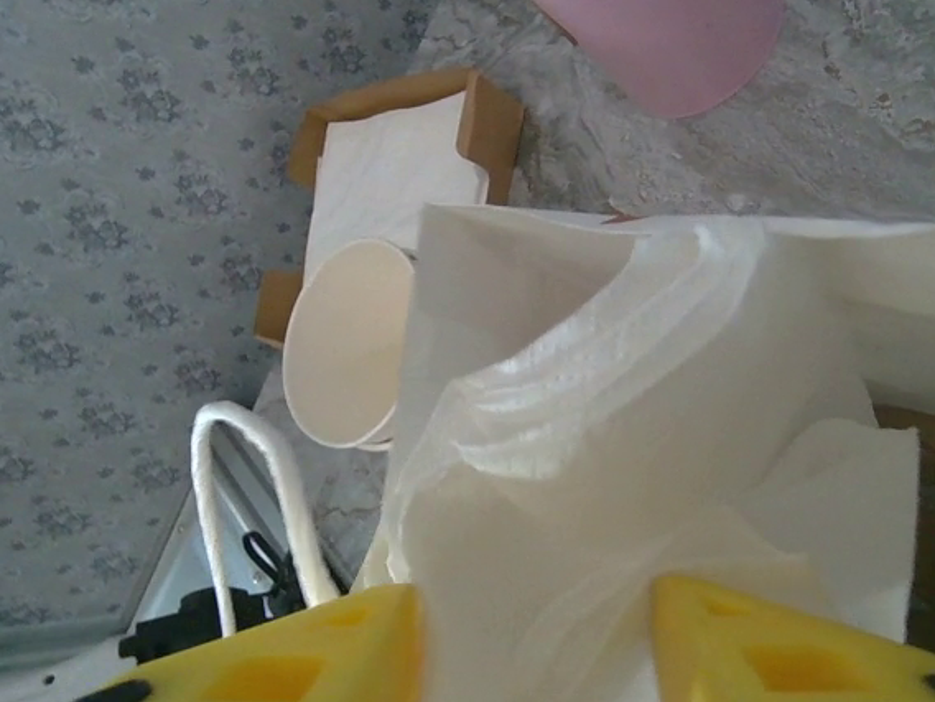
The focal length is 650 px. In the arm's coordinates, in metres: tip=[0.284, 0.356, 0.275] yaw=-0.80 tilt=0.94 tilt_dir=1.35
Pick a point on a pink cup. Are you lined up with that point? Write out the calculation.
Pink cup: pixel (659, 28)
Going straight down, the gripper lands at: (536, 610)
Gap right in the image: about -0.041 m (as if seen from straight overhead; perspective puts the point's pixel right of the landing spot)
Gap up in the image: about 0.262 m
Image right, in the arm's axes = (cos(yaw), sin(yaw)) = (cos(-0.80), sin(-0.80)) = (0.697, -0.717)
Image up, in the arm's axes = (-sin(yaw), cos(yaw)) = (0.717, 0.697)
Move = gap right * image right + gap up * image up = -0.041 * (0.697, -0.717) + 0.262 * (0.717, 0.697) = (0.159, 0.212) m
New position = tip + move = (0.284, 0.356) + (0.159, 0.212) = (0.443, 0.568) m
Length of the move = sqrt(0.159^2 + 0.212^2) = 0.265 m
Lined up (within 0.02 m)? 0.265 >= 0.02, so no
